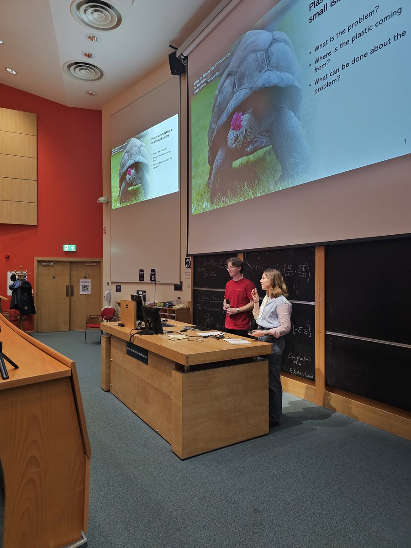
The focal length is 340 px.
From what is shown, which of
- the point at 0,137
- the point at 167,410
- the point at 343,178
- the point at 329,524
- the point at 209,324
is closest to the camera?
the point at 329,524

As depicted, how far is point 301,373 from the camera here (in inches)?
148

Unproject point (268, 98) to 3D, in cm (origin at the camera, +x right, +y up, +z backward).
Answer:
(75, 211, -405)

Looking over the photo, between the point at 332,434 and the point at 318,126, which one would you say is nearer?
the point at 332,434

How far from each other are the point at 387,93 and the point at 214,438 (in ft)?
10.3

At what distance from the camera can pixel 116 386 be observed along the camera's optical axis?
378cm

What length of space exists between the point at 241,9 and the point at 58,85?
16.3 feet

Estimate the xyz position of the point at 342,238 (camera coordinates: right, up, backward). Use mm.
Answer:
(1325, 347, -3266)

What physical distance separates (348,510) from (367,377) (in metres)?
1.43

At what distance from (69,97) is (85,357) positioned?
6282 millimetres

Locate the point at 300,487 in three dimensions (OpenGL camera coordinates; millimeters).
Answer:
(595, -1343, -2117)

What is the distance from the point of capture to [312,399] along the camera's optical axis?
363 centimetres

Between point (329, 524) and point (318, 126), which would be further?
point (318, 126)

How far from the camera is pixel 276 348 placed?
10.1ft

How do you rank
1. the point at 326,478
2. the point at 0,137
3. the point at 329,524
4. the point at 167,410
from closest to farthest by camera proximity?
the point at 329,524 → the point at 326,478 → the point at 167,410 → the point at 0,137

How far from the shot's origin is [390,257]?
2934 millimetres

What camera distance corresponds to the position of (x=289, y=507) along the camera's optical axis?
193 cm

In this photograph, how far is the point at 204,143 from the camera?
5359 mm

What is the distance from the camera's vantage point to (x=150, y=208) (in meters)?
7.03

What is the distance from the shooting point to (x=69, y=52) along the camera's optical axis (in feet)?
21.2

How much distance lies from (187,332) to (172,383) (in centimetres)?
80

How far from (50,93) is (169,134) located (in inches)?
147

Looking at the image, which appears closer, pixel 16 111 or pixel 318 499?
pixel 318 499
